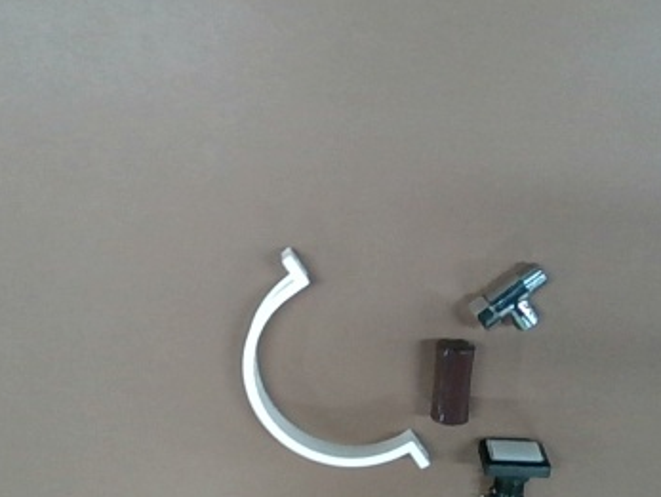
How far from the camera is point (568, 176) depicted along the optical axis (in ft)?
1.783

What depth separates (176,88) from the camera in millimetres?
535

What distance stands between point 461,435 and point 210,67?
0.340 m

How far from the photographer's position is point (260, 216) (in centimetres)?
55.2

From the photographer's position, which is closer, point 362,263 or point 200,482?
point 362,263

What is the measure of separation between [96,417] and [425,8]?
1.312 ft

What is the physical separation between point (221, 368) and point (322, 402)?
0.084 m

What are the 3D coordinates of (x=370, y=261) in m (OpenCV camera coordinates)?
(0.030, 0.011, 0.558)

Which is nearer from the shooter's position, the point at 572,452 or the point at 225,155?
the point at 225,155

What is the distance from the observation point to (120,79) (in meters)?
0.534

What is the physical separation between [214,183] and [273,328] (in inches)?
4.67

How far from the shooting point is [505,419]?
0.582 meters

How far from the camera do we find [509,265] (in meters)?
0.557

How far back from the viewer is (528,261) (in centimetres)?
55.6

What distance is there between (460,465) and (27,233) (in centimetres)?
38.5

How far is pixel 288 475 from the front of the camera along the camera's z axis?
23.34 inches

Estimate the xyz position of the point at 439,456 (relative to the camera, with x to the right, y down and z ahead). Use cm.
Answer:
(8.8, 16.9, 58.8)

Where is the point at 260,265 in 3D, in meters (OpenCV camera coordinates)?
(-0.053, 0.014, 0.559)

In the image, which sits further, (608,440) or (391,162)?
(608,440)

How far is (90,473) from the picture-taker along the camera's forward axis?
59.5cm

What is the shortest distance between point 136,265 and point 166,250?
0.027 metres
